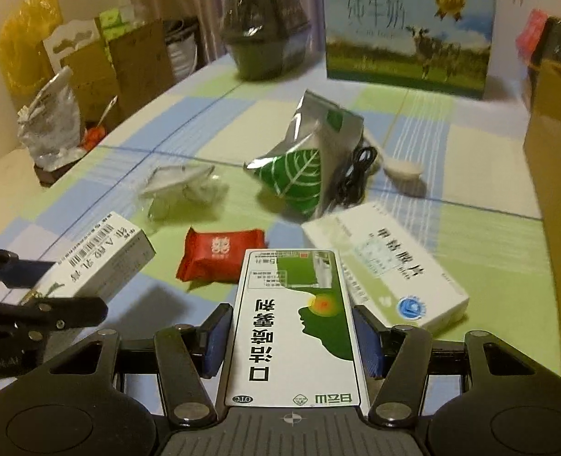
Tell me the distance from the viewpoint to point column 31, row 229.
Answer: 34.1 cm.
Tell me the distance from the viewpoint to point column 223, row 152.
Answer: 40.7 cm.
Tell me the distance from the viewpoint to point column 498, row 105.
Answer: 45.7 cm.
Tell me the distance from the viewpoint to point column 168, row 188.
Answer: 30.5 cm.
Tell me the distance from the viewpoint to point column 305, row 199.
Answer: 30.5 cm.
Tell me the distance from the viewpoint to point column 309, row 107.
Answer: 37.6 cm.
